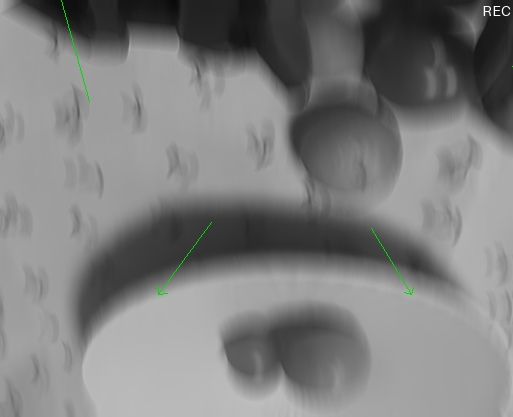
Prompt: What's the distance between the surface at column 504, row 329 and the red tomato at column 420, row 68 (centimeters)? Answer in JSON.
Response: {"estimate_cm": 17.3}

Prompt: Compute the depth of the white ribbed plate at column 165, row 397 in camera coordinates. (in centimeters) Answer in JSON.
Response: {"estimate_cm": 29.1}

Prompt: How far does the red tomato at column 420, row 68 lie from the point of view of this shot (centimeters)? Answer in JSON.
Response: {"estimate_cm": 15.7}

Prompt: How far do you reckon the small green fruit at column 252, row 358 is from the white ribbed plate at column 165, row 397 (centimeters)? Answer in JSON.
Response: {"estimate_cm": 6.5}

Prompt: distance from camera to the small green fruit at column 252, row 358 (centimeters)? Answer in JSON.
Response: {"estimate_cm": 26.2}

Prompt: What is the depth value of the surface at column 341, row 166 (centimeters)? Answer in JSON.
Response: {"estimate_cm": 18.5}

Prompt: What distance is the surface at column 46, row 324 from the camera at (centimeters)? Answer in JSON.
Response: {"estimate_cm": 29.5}

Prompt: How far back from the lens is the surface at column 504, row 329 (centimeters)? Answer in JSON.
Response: {"estimate_cm": 26.7}

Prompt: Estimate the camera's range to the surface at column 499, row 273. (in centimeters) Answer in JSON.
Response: {"estimate_cm": 24.5}

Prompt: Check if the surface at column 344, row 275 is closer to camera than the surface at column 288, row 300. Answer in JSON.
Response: {"estimate": true}

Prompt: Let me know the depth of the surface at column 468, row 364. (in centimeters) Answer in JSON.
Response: {"estimate_cm": 24.5}

